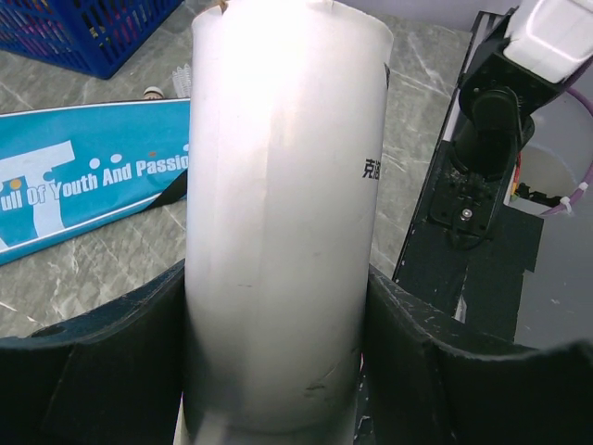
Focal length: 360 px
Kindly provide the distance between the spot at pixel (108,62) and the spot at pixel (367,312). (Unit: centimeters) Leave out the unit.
54.4
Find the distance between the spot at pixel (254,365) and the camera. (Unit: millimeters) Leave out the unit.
97
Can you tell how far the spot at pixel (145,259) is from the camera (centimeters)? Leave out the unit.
37.9
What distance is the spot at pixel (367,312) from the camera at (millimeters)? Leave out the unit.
120
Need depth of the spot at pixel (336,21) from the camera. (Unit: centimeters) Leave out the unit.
9.0
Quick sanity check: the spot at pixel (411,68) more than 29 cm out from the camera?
Yes.
